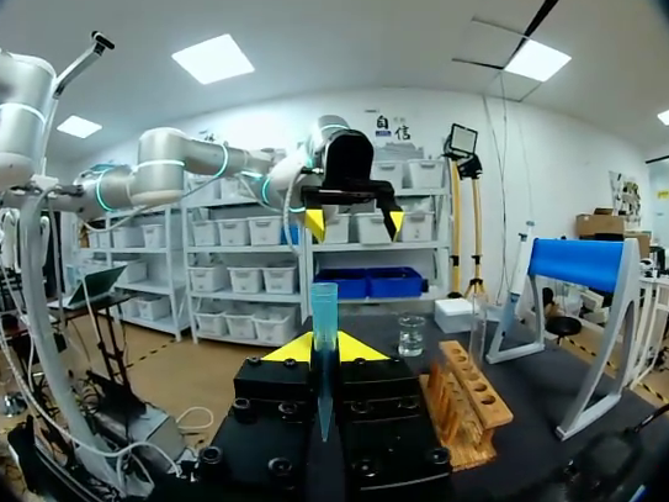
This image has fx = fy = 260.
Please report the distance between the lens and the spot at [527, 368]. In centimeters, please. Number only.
38.9
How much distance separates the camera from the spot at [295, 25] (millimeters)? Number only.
1417
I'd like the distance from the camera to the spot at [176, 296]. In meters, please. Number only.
2.372
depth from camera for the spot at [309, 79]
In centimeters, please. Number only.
224.0
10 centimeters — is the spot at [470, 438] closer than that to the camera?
no
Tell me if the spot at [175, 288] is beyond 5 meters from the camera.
no
